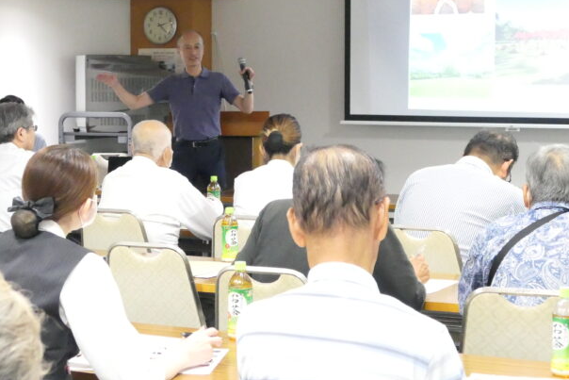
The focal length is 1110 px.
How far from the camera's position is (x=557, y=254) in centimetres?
346

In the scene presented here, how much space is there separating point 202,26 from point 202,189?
2550 mm

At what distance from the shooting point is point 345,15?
10.3 meters

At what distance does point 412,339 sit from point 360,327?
0.33 feet

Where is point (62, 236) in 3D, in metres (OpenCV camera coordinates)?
(-0.59, 0.12, 2.91)

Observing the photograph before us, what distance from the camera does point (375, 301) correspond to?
2.08 meters

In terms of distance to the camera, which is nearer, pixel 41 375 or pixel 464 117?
pixel 41 375

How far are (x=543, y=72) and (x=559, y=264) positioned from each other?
6.47 metres

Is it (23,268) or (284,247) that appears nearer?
(23,268)

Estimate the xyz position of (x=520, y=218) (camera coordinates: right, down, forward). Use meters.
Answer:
(0.75, 0.09, 3.59)

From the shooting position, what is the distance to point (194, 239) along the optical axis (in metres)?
6.05

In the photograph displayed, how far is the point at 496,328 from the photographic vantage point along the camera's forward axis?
3.38m

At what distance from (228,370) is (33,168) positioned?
0.75m

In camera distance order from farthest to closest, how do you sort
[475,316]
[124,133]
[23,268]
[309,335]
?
[124,133] → [475,316] → [23,268] → [309,335]

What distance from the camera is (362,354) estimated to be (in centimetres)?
206

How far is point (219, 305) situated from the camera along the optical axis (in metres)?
3.73

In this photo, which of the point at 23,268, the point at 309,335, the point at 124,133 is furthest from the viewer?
the point at 124,133

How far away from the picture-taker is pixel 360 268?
7.05 feet

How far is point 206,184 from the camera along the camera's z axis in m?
8.83

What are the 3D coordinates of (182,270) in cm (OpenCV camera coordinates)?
(-38, 30, 410)

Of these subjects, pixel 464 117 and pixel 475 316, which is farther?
pixel 464 117

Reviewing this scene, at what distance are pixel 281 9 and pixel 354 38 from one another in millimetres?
948

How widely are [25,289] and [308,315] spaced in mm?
930
